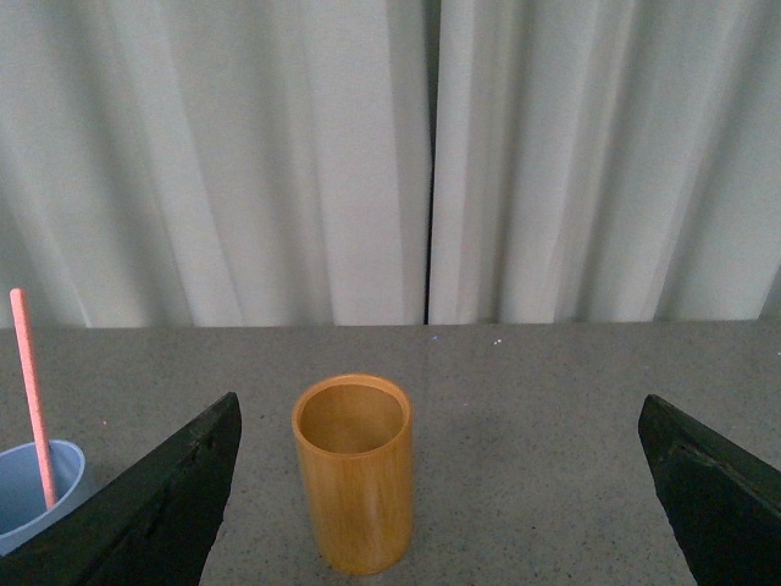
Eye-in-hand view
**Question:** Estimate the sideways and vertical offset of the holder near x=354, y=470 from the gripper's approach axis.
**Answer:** left by 31 mm and down by 173 mm

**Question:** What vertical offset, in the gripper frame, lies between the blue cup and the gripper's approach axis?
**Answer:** down by 232 mm

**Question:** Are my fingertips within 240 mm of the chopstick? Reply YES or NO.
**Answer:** NO

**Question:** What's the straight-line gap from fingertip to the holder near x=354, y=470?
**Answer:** approx. 219 mm

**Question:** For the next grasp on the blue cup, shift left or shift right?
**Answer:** left

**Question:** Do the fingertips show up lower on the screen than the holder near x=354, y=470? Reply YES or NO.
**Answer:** NO

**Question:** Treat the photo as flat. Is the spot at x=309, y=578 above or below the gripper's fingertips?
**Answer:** below

